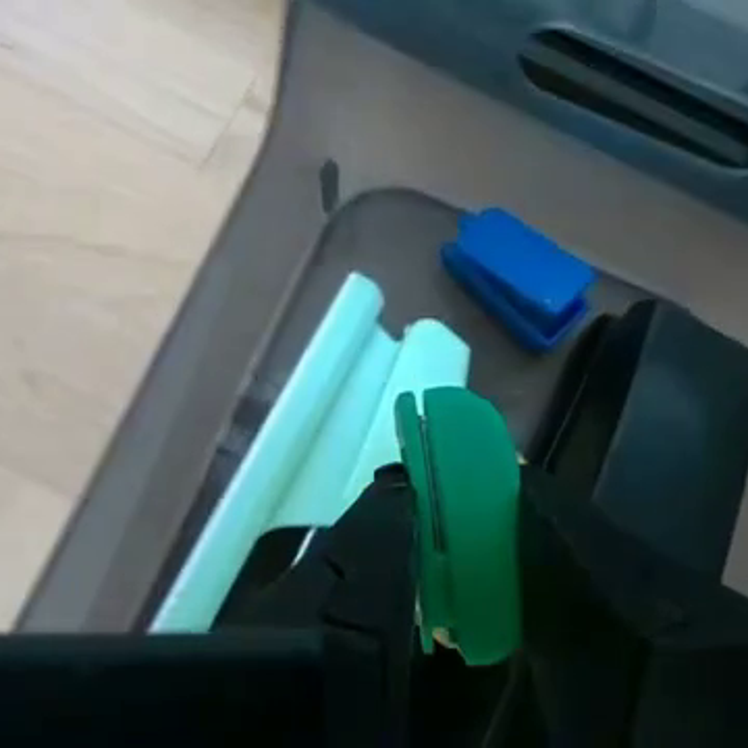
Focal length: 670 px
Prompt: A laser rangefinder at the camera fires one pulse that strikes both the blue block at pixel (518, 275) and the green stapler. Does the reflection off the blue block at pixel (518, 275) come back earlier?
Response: No

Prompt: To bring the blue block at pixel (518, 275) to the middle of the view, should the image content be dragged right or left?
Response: Left

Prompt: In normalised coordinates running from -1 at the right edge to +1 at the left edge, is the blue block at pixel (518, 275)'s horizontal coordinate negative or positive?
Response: Negative

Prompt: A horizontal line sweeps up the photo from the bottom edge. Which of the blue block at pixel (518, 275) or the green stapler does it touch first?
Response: The green stapler

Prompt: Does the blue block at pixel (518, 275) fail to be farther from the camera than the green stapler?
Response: No

